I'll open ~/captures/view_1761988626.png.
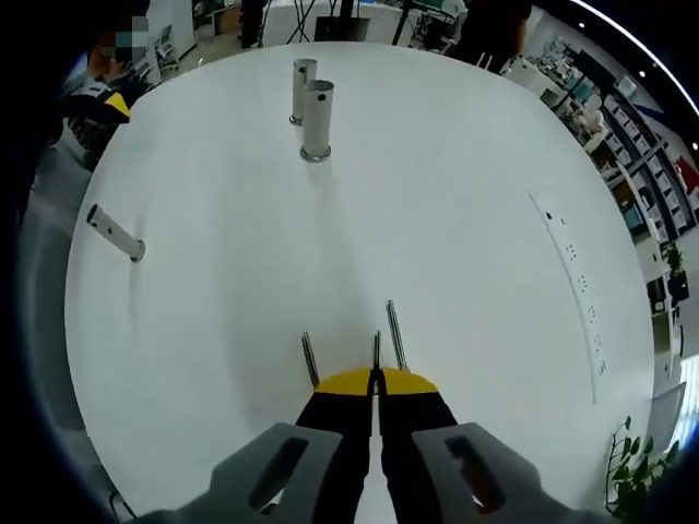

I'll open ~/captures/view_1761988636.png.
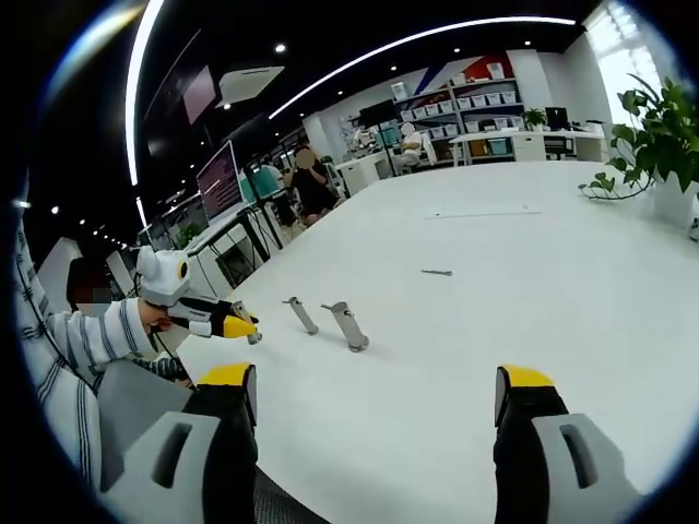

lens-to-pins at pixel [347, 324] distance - 25.0 cm
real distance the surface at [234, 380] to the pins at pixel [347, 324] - 15.1 cm
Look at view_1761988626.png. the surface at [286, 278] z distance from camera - 13.2 cm
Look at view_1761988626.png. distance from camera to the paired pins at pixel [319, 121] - 13.5 cm
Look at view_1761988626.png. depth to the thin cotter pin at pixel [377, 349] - 12.7 cm
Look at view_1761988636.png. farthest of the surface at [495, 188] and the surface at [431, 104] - the surface at [431, 104]
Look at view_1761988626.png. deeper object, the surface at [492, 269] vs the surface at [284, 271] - the surface at [492, 269]
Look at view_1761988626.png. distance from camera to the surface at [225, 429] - 9.3 cm
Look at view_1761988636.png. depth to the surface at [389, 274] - 38.9 cm
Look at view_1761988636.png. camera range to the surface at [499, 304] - 24.7 cm
